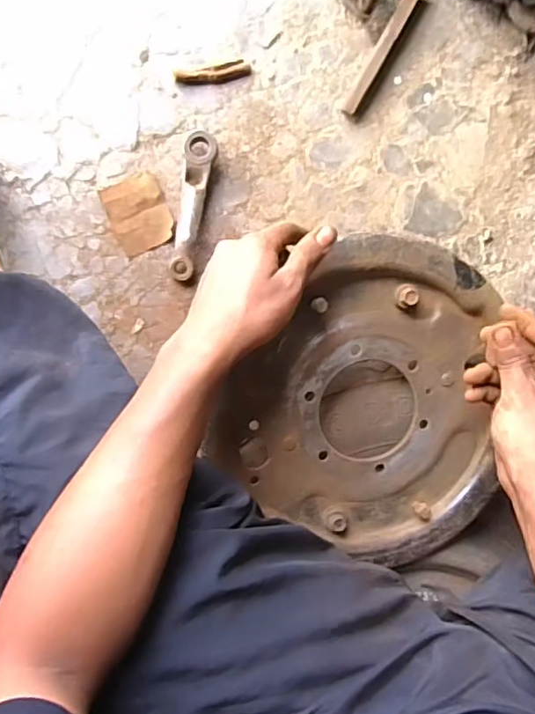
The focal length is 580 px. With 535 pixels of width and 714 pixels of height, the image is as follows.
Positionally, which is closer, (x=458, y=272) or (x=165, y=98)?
(x=458, y=272)

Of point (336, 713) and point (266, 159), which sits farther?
point (266, 159)

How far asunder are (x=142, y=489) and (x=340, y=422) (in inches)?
9.08

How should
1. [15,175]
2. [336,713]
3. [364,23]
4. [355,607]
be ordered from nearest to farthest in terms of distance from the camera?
[336,713], [355,607], [15,175], [364,23]

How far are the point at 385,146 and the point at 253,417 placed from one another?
0.49 m

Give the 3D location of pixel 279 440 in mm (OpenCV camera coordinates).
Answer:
(10, 74, 507)

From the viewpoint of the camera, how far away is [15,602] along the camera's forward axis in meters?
0.33

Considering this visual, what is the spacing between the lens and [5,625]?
32.9 centimetres

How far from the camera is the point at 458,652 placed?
42.9cm

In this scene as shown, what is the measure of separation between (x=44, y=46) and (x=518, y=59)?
0.66 metres

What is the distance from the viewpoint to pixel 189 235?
2.407 feet

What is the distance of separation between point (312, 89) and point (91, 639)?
744 mm

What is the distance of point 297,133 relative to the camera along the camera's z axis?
2.657 ft

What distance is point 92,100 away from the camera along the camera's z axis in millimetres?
768

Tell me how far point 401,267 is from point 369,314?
4.7 centimetres

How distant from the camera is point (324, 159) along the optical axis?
31.81 inches

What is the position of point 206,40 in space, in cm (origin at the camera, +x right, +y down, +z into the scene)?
(-8.5, -42.7, 80.9)

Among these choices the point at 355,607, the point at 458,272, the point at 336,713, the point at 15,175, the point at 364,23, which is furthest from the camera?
the point at 364,23

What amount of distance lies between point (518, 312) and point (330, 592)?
272 millimetres

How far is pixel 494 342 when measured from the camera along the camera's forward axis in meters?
0.48

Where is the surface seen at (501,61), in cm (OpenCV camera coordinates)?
(33.0, -41.8, 87.2)

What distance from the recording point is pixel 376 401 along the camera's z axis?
1.781 feet
